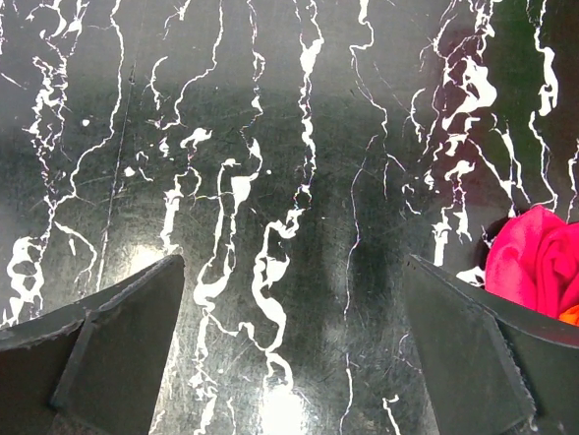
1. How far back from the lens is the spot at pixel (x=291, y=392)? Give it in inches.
around 10.2 inches
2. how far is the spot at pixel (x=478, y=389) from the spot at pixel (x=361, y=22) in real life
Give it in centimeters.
around 26.9 centimeters
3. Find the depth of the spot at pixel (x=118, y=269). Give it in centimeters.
around 26.7 centimeters
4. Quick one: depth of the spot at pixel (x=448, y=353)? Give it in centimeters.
around 10.5 centimeters
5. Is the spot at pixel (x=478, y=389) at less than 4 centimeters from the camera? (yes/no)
no
